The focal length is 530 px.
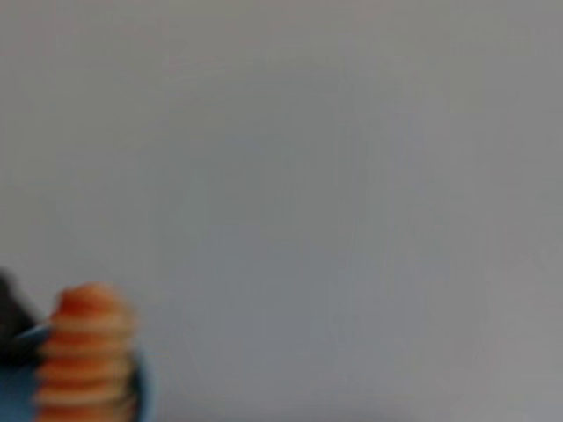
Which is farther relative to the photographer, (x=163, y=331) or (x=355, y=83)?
(x=163, y=331)

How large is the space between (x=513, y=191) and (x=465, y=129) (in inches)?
2.28

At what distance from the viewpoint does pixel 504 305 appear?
0.42 meters

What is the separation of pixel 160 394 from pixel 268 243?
215mm

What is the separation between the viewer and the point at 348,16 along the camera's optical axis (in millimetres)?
422

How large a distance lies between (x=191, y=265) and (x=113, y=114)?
16.3 cm

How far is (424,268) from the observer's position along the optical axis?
0.44 m

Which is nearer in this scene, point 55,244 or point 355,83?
point 355,83

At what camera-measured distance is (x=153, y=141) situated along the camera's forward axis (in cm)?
50.9

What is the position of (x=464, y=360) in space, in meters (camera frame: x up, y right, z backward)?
(-0.122, 0.146, -0.443)

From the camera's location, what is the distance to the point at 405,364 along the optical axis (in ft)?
1.52

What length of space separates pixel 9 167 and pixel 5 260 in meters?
0.11

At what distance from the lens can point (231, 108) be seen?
0.48 m

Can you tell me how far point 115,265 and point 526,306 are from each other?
15.22 inches

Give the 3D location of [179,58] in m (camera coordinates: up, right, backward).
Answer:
(0.139, -0.098, -0.483)

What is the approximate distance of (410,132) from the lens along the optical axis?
1.384 feet

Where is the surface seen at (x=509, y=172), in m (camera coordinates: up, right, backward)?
(0.029, 0.165, -0.399)

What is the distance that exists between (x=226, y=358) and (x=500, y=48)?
36.4 cm

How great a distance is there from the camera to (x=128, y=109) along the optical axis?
50.8cm

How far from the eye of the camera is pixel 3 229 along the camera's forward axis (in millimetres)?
588
